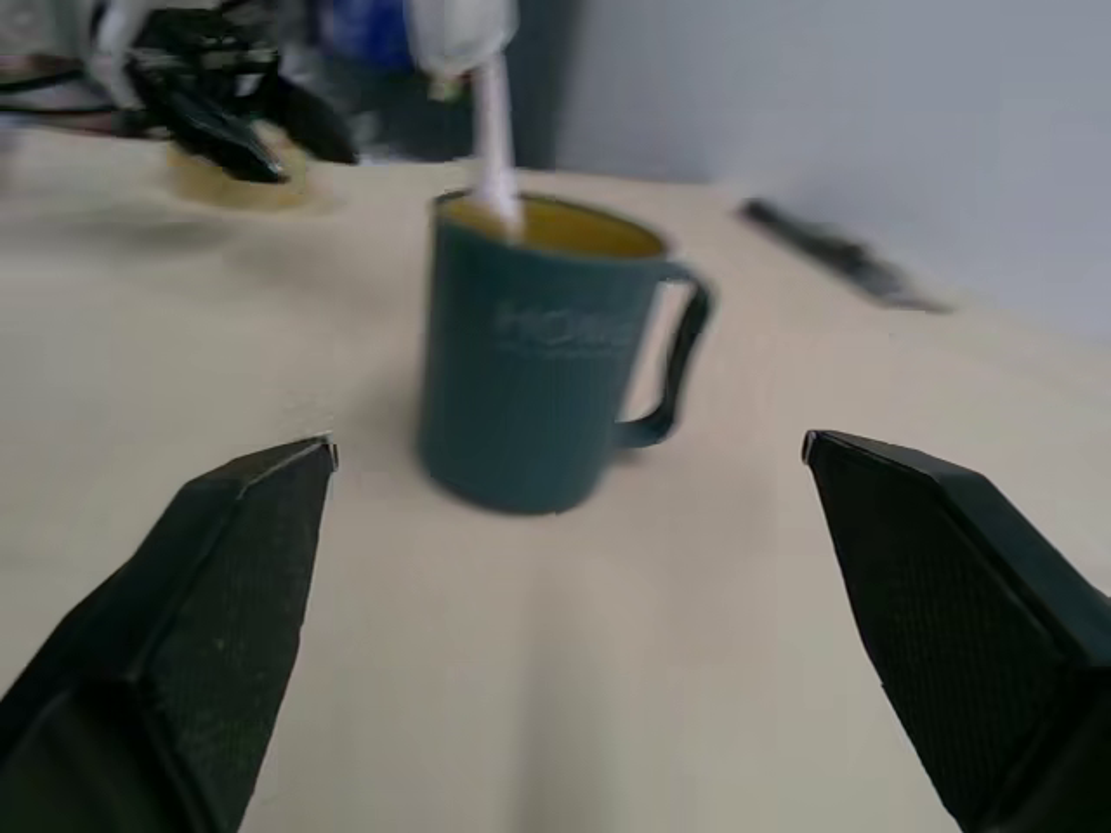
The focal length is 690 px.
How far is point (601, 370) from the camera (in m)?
0.21
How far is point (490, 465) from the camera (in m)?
0.22
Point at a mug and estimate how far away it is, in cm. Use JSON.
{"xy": [530, 360], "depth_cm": 20.1}
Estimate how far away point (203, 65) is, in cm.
30.3
